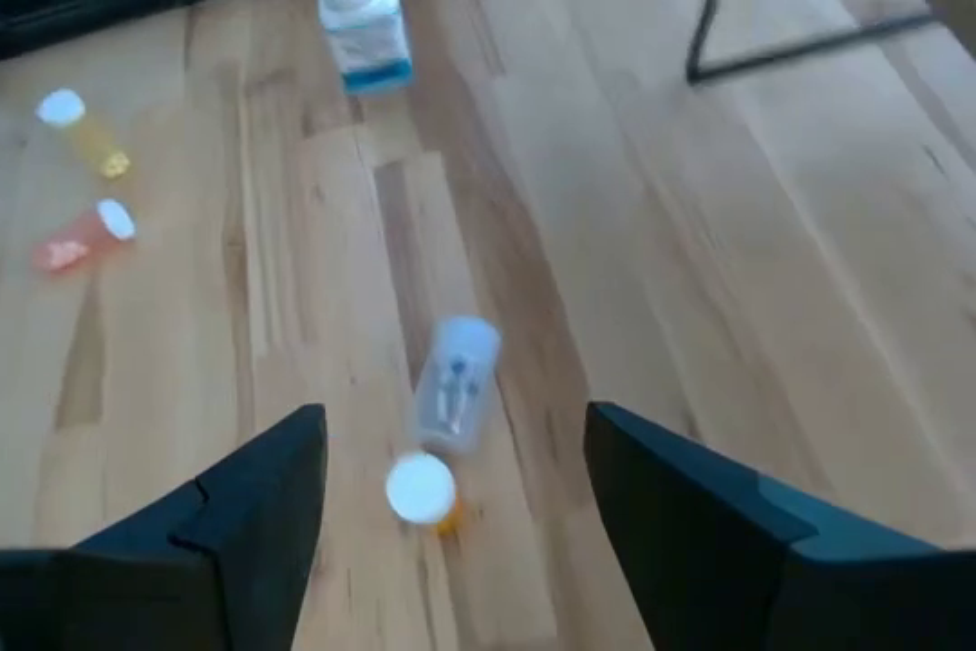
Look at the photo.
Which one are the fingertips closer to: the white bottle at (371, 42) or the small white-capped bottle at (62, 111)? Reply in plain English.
The white bottle is nearest.
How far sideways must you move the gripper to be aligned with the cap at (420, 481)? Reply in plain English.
It's 0.006 meters to the left.
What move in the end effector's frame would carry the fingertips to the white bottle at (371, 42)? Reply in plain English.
Go 0.035 meters to the left, 0.095 meters up and 0.315 meters forward.
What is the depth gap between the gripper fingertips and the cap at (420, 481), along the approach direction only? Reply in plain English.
The cap at (420, 481): 0.097 meters.
